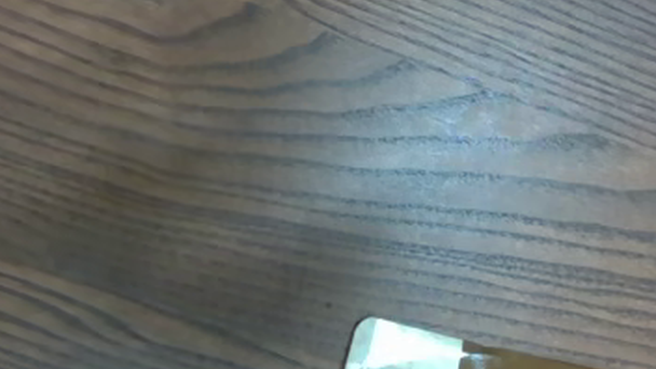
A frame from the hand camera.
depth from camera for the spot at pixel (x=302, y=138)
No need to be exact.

Somewhere near 24 cm.

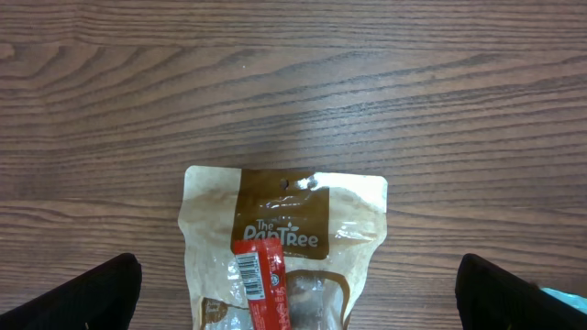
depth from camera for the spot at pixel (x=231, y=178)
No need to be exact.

Somewhere near 24 cm.

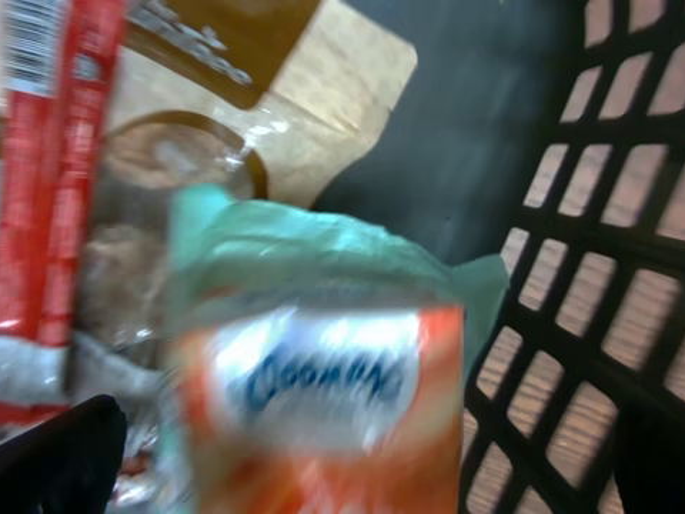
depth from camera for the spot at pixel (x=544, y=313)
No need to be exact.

Somewhere near 16 cm.

